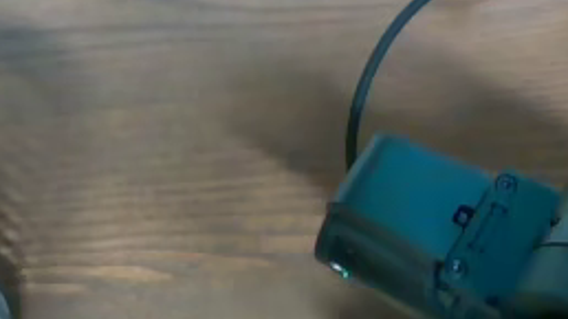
### 1m: is the surface at column 492, row 102 farther than that from the camera?
No

### What's the camera depth reading for the surface at column 130, row 117?
0.554m

### I need the actual distance from the surface at column 492, row 102 to the surface at column 146, row 45, not the on-screen one.
0.271m

### Depth of the surface at column 146, row 12 from the viewer?
0.595m

### What's the z-distance of the surface at column 146, row 45 from the camera?
0.582m

